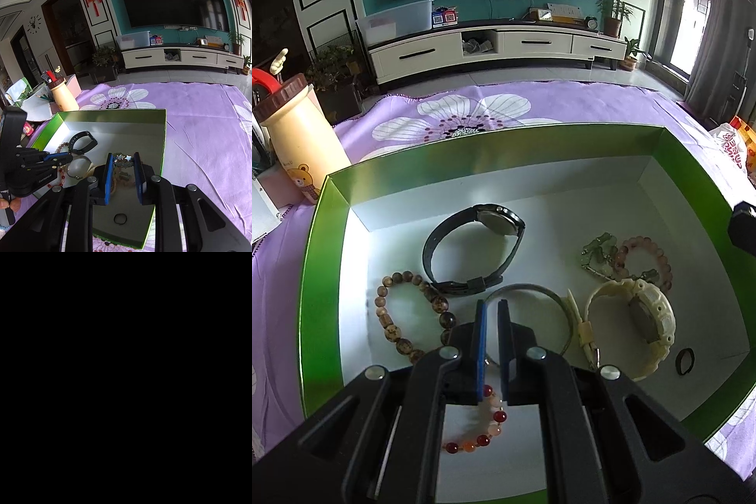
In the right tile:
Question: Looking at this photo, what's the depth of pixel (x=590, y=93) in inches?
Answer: 12.8 in

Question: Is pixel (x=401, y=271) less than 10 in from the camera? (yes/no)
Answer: Yes

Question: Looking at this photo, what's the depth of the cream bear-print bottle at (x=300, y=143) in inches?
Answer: 5.6 in

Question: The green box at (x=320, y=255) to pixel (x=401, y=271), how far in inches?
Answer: 2.7 in

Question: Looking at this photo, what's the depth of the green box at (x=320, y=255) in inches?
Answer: 4.2 in

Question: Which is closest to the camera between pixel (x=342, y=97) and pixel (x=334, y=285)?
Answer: Pixel (x=334, y=285)

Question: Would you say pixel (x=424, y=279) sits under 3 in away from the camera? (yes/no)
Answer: No

